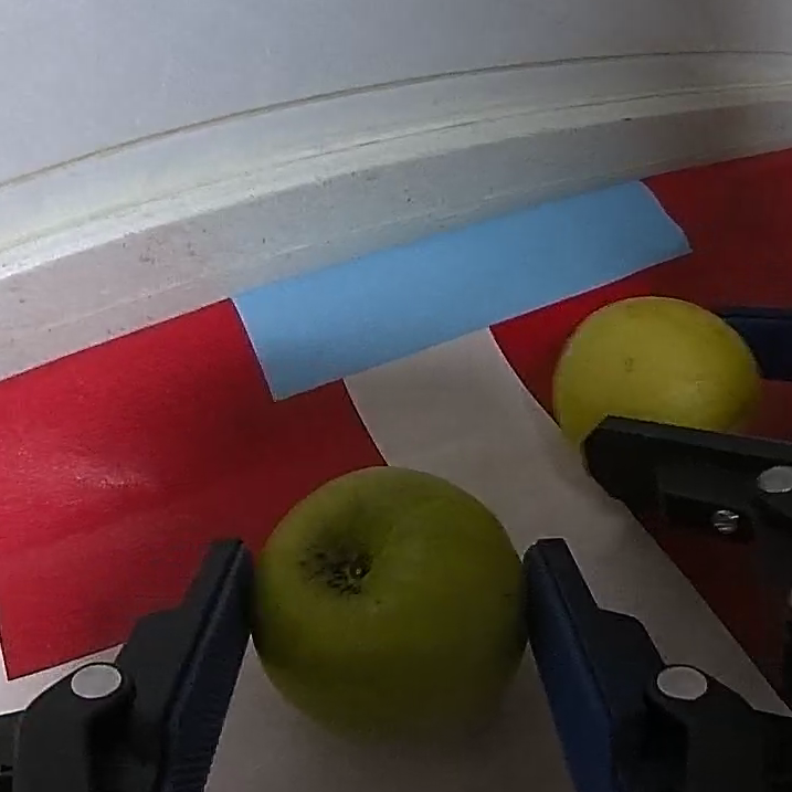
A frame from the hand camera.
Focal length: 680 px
Side to side, the width of the green apple @ <386, 585> is about 4.5 cm.
Between the green apple @ <386, 585> and the yellow-green fruit @ <668, 361>, the distance is 7.8 cm.
As for the green apple @ <386, 585> and the yellow-green fruit @ <668, 361>, the farther away is the yellow-green fruit.
